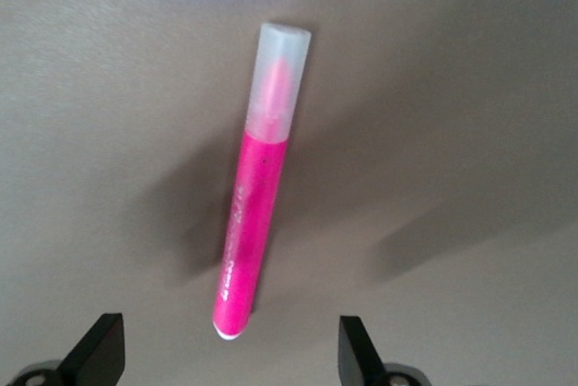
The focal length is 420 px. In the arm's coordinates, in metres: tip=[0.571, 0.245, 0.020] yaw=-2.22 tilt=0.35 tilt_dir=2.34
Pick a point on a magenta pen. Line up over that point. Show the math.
Magenta pen: at (257, 209)
Where the gripper would land: (238, 299)
Gap right in the image ≈ 0.008 m
Gap up in the image ≈ 0.044 m
Image right, in the arm's axes = (cos(yaw), sin(yaw)) = (cos(-2.22), sin(-2.22)) = (-0.605, -0.797)
Image up, in the arm's axes = (-sin(yaw), cos(yaw)) = (0.797, -0.605)
Move = gap right × image right + gap up × image up = 0.008 × (-0.605, -0.797) + 0.044 × (0.797, -0.605) = (0.030, -0.033) m
Goal = tip + move = (0.571, 0.245) + (0.030, -0.033) = (0.601, 0.212) m
Length of the move = √(0.030² + (-0.033)²) = 0.045 m
Lined up before the move (within 0.02 m)? 0.045 ≥ 0.02, so no
